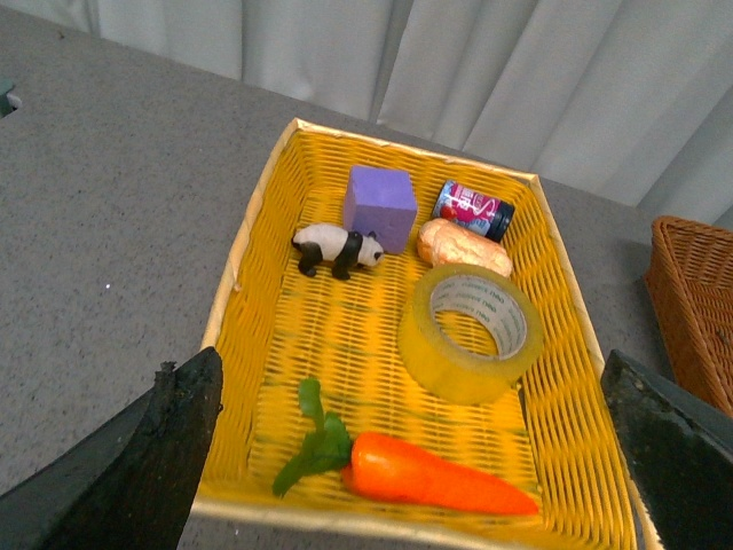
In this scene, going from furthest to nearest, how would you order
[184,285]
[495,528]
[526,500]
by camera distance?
[184,285]
[526,500]
[495,528]

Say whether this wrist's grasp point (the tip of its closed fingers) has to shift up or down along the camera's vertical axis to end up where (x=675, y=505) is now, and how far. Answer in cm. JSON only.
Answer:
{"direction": "down", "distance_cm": 2.1}

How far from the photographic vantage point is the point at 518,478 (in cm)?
33.3

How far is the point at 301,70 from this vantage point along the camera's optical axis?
606 mm

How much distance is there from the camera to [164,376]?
3.38 inches

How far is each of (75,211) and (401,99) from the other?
39.9 cm

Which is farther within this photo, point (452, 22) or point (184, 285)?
point (452, 22)

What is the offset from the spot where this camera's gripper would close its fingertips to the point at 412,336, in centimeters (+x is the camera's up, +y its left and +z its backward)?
(-2.3, -2.5, -25.0)

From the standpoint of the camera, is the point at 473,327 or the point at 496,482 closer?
the point at 496,482

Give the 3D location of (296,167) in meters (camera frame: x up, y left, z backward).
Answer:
(0.117, 0.072, -0.467)

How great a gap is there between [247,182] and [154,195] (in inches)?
3.73

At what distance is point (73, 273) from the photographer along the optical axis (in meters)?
0.370

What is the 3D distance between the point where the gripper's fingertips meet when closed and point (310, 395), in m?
0.231

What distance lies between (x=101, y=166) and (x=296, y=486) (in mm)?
374

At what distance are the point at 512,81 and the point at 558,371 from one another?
1.175 feet

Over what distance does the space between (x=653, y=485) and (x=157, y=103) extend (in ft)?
2.020

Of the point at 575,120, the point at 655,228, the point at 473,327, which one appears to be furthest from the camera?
the point at 575,120

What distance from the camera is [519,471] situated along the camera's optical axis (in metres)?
0.337

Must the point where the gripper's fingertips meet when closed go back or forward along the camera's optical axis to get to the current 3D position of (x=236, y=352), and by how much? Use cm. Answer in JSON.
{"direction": "forward", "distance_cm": 20.1}

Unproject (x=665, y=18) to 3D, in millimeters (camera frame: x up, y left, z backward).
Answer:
(281, -320, -484)

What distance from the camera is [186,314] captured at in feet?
1.206

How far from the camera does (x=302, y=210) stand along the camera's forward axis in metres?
0.473

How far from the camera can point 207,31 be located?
1.921ft

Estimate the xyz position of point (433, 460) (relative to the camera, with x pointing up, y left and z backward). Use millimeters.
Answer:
(-115, -44, -296)

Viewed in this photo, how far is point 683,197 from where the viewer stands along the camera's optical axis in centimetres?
64.3

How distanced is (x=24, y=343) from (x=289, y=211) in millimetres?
234

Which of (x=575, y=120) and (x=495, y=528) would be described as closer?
(x=495, y=528)
